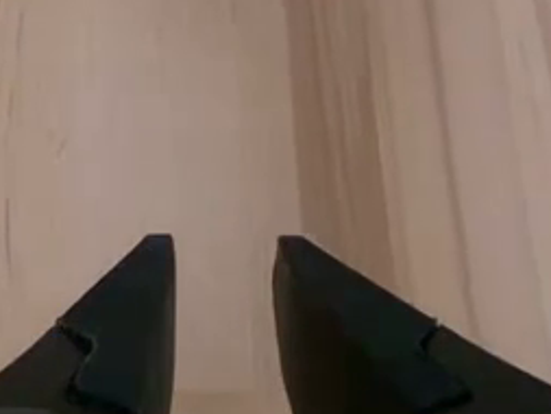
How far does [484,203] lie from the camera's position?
0.798 feet

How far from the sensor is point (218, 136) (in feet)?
0.777

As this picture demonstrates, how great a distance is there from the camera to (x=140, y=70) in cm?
23.8

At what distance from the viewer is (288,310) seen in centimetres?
10.3

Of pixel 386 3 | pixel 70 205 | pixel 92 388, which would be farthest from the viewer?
pixel 386 3

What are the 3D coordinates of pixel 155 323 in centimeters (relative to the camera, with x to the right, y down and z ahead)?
(-1.3, 1.3, 7.8)

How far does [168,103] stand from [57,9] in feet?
0.174

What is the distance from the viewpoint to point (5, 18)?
235 millimetres

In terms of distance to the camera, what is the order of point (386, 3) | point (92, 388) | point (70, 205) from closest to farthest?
point (92, 388)
point (70, 205)
point (386, 3)

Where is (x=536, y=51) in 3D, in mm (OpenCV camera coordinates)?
(88, -54, 254)

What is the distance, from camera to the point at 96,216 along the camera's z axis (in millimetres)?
228

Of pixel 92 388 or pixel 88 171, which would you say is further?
pixel 88 171

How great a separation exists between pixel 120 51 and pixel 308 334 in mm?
169

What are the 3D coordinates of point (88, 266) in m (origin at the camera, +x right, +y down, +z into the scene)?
(-0.061, 0.019, 0.225)

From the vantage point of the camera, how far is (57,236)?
0.739 feet

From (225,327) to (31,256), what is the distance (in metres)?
0.066

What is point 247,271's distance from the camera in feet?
0.757

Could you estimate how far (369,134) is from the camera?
0.243 metres

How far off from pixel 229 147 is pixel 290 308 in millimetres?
139

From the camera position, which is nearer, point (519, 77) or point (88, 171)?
point (88, 171)

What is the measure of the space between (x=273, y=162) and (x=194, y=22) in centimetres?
5.6

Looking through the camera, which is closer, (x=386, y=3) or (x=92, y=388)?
(x=92, y=388)
